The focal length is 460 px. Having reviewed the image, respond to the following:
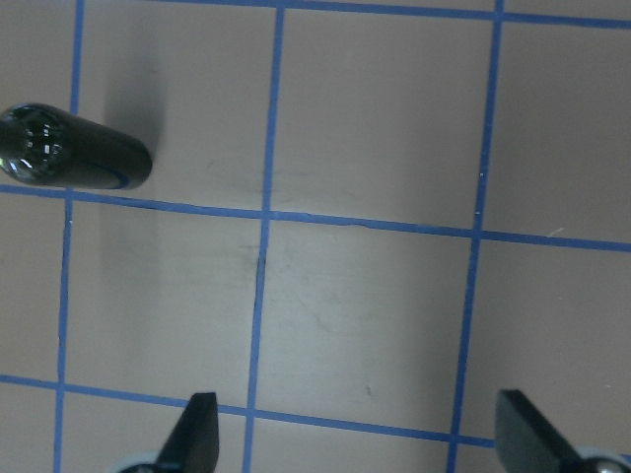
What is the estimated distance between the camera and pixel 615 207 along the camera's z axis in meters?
0.500

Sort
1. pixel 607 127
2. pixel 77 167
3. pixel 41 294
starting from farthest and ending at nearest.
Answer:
pixel 41 294
pixel 607 127
pixel 77 167

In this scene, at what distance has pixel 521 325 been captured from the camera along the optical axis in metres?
0.515

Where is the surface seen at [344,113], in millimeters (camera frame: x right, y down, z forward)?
(28, -138, 518)

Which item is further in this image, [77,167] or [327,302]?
[327,302]

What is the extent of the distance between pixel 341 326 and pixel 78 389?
1.107 ft

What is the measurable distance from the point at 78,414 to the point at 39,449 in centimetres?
7.3

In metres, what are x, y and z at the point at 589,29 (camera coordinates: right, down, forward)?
(0.291, -0.224, 0.491)

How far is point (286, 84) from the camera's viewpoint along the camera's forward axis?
20.53 inches

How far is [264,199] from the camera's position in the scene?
1.743 ft

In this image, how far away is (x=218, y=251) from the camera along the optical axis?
1.769 feet

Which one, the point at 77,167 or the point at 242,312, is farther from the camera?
the point at 242,312

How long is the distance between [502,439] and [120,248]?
1.662 ft

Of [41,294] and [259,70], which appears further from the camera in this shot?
[41,294]

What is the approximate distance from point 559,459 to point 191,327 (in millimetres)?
490

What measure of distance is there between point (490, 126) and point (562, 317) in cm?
22.9

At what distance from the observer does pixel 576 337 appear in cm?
51.1

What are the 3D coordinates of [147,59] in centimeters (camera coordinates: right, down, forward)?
(-20.2, -20.6, 53.4)

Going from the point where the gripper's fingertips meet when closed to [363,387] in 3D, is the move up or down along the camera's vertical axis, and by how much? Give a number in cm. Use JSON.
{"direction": "down", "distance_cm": 12.0}

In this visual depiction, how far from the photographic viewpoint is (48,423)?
0.570 meters

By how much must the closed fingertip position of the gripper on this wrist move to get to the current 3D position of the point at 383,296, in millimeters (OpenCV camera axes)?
(61, 11, 366)

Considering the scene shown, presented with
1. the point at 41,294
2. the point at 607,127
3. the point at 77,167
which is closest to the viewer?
the point at 77,167

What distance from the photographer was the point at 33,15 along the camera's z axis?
54.1cm

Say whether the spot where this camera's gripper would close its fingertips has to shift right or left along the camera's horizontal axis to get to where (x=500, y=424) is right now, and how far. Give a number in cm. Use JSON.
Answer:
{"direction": "right", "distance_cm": 4.4}

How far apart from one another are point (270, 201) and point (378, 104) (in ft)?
0.539

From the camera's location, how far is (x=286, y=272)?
1.752 feet

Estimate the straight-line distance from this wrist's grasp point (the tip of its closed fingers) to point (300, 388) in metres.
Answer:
0.401
